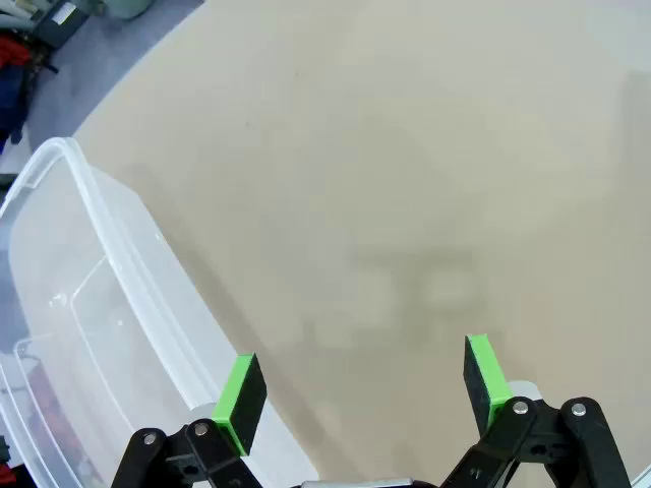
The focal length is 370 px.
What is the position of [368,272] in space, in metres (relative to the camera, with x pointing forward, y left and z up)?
(0.250, -0.029, -0.016)

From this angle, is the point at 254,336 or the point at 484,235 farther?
the point at 254,336

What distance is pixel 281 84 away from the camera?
281 millimetres

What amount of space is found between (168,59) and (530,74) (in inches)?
13.11

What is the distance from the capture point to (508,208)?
232 mm

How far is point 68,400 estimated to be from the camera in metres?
0.297

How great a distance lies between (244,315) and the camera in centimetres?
26.7

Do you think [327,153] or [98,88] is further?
[98,88]

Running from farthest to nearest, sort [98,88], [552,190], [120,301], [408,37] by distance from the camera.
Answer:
[98,88] > [120,301] > [408,37] > [552,190]

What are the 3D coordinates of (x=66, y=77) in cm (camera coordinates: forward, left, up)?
(169.8, 159.8, 106.0)

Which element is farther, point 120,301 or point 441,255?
point 120,301

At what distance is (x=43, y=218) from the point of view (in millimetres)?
337

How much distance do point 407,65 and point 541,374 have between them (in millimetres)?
249

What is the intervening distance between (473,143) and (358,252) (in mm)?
114

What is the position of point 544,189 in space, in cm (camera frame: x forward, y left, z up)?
(22.7, -15.5, 4.2)

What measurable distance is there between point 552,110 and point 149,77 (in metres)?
0.370

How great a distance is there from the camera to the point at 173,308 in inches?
8.16

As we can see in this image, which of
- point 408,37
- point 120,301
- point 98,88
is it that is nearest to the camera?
point 408,37

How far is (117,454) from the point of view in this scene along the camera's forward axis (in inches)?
11.09

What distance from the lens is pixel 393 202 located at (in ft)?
0.823

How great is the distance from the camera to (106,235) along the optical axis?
183 millimetres

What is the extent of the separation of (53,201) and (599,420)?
47.3cm

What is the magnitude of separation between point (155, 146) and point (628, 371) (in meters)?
0.437
